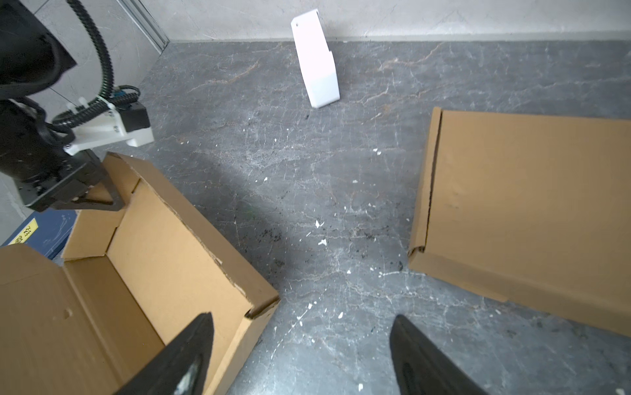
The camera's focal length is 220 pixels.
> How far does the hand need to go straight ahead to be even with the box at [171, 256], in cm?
17.3
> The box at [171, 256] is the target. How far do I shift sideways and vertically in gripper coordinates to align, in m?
left 0.171 and down 0.111
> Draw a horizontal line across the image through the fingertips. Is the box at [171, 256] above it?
yes
